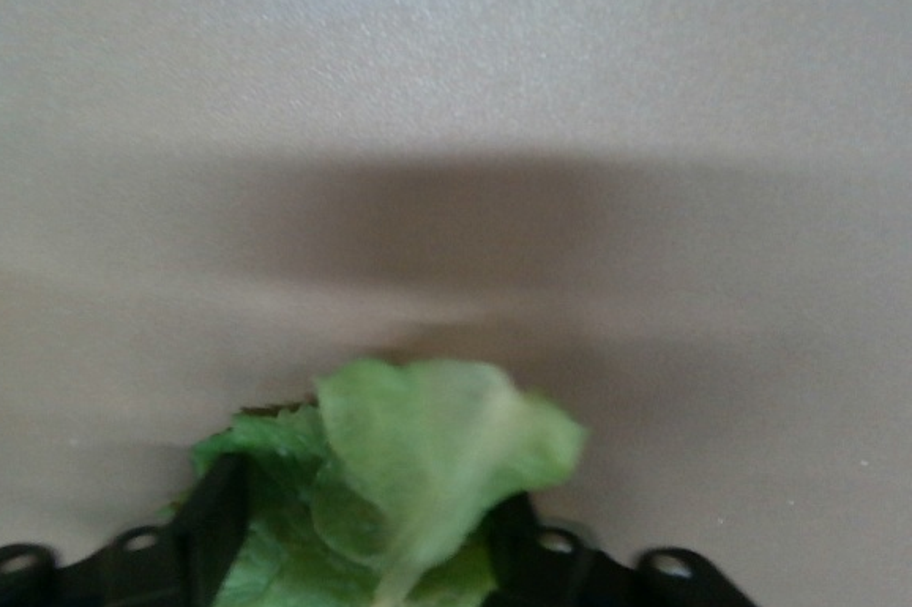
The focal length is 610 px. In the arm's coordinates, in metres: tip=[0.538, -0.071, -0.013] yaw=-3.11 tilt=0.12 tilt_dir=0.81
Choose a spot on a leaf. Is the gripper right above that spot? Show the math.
Leaf: pixel (411, 476)
Spot straight below the gripper: (370, 483)
Error right in the picture ≈ 0.014 m
Error up in the picture ≈ 0.026 m
Picture right, in the arm's axes = (cos(yaw), sin(yaw)) = (cos(-3.11), sin(-3.11)) = (-1.000, -0.032)
Picture up, in the arm's axes = (-sin(yaw), cos(yaw)) = (0.032, -1.000)
Move = error right · picture right + error up · picture up = 0.014 · (-1.000, -0.032) + 0.026 · (0.032, -1.000) = (-0.013, -0.026) m
Goal = tip + move = (0.538, -0.071) + (-0.013, -0.026) = (0.525, -0.097) m
Distance to move = √((-0.013)² + (-0.026)²) = 0.029 m
Lined up (within 0.02 m)? 0.029 ≥ 0.02, so no
